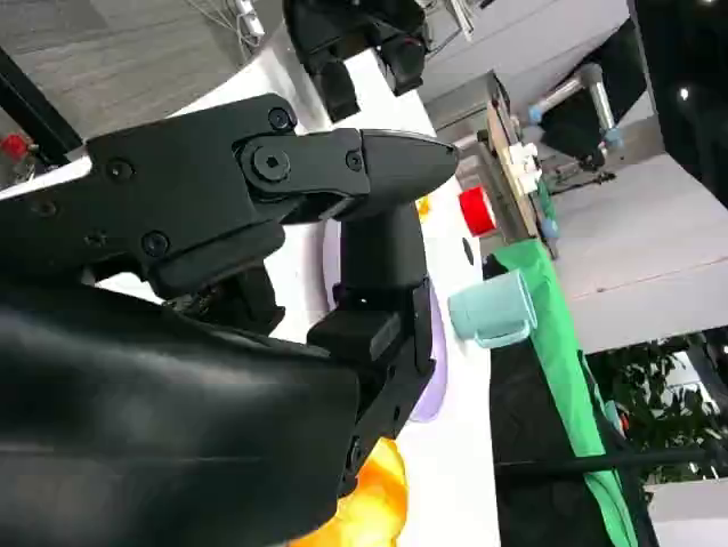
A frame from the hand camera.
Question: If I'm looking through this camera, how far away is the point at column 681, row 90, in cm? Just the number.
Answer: 299.1

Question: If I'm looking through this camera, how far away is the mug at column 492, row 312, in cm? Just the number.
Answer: 55.5

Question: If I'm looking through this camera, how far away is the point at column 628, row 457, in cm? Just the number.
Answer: 70.2

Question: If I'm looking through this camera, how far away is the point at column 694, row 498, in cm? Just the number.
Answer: 188.5

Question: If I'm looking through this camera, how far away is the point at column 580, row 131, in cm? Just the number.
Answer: 225.0

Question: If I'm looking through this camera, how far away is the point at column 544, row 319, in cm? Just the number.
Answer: 100.7

